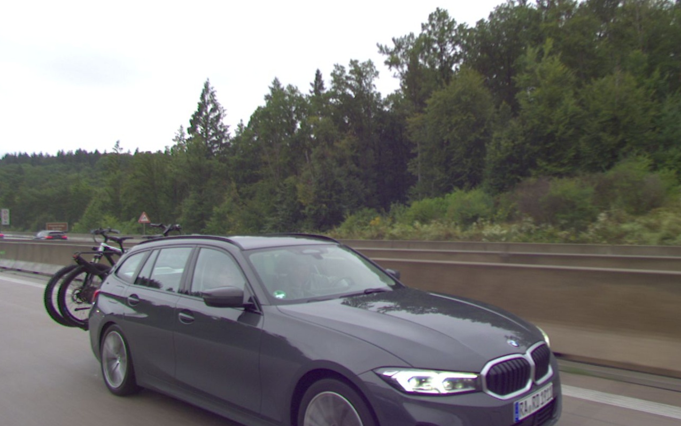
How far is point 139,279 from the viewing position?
22.2ft

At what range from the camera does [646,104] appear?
44.0 meters

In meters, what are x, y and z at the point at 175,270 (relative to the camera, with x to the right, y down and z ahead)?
(-2.04, 0.70, 6.68)

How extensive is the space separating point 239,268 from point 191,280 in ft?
2.90

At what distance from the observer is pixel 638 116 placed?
4053 centimetres

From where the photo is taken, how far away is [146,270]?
6484mm

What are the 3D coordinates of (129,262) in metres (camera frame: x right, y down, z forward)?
(-2.68, 0.61, 6.88)

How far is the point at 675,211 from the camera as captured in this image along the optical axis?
26.8 meters

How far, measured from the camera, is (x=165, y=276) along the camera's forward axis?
652 cm

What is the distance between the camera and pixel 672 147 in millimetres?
38953

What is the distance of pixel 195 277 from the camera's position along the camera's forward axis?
22.1 ft

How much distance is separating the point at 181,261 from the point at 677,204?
34361 mm

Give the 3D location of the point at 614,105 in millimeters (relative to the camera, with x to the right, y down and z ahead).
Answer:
(21868, -8297, 41804)

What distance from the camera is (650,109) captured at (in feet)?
143
